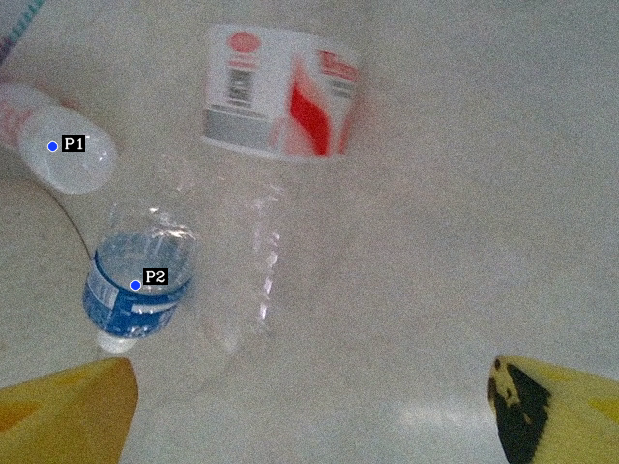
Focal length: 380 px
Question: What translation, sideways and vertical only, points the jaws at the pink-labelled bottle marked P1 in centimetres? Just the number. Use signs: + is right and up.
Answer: -17.1, +1.4

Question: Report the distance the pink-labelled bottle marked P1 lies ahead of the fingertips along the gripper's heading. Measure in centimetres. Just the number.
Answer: 18.2

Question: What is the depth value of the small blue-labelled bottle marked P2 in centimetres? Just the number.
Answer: 24.0

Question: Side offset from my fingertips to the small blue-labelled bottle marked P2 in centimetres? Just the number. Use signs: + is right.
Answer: -10.9

